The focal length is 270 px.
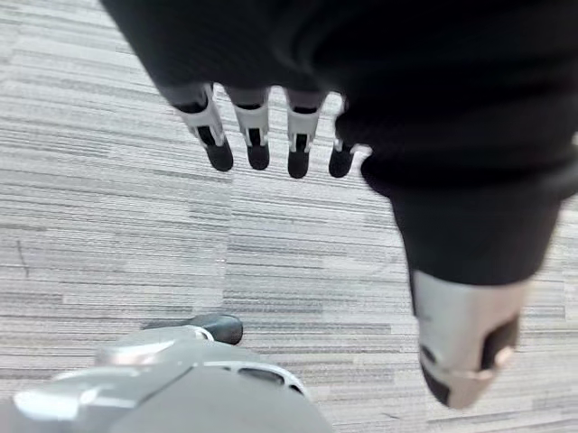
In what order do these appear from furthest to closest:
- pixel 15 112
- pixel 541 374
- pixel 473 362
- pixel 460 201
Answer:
pixel 541 374, pixel 15 112, pixel 473 362, pixel 460 201

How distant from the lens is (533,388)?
2.344 ft

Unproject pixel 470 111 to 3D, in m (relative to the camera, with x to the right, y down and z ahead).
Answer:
(0.023, -0.015, 0.037)

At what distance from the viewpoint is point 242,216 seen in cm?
56.7

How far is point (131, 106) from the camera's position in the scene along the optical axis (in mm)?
552

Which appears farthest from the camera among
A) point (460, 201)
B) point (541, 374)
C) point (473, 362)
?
point (541, 374)

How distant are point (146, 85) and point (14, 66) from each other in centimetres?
22.9

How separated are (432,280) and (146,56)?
3.17 inches

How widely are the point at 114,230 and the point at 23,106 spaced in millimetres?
282

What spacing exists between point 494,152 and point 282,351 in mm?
575

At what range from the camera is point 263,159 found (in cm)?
21.0

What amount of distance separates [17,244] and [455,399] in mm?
647

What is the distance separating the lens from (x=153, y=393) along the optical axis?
0.23 m

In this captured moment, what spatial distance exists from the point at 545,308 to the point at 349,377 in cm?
62.4

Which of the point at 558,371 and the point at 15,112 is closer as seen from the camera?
the point at 15,112

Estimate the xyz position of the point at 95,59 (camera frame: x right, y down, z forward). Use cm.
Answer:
(-40.5, -33.2, 54.7)

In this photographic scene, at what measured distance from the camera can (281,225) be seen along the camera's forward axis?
0.59 metres

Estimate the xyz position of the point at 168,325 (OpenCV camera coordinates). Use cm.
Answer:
(-23.6, 18.4, 50.3)

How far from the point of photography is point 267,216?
0.58 metres

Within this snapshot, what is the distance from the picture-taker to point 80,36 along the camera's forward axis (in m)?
0.55

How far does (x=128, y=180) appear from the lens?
1.723 feet

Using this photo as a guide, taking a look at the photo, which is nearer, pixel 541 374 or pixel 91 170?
pixel 91 170

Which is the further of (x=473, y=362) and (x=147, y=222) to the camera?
(x=147, y=222)
